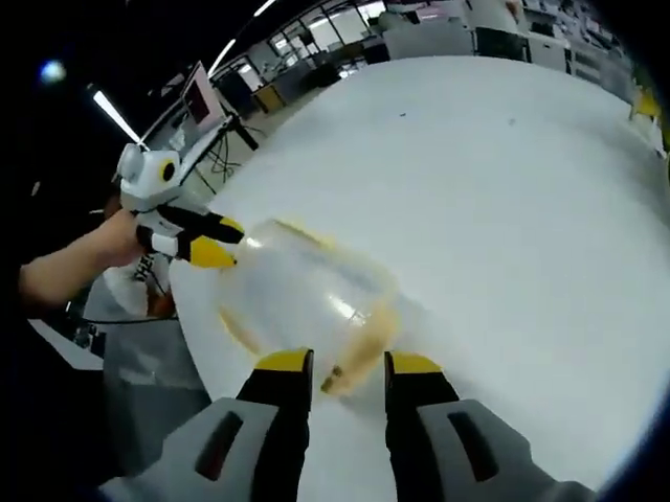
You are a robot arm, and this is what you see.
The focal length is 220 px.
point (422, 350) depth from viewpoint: 17 cm
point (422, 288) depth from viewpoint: 19 cm
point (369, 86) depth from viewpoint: 56 cm
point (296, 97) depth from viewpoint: 386 cm
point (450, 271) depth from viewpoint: 19 cm
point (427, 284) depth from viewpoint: 19 cm
